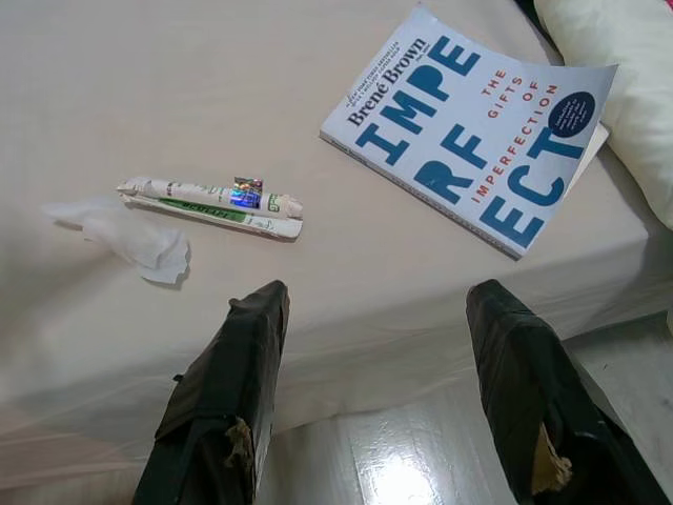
Input: Where along the depth axis is the point at [506, 144], counting from the camera? (in cm)
Output: Around 33.3cm.
Input: So how far away from us is the point at [325, 54] in this picture? (in cm)
Output: Around 40.1cm.
Input: Is the camera more than 50cm away from the point at [32, 286]? True or false?
Output: False.
Input: Is the point at [77, 262] more in the foreground than the point at [304, 428]? True or false?
Output: True.
Input: How far is the point at [396, 322] located from the point at [32, 286]? (in cm)
Output: Around 27.5cm.
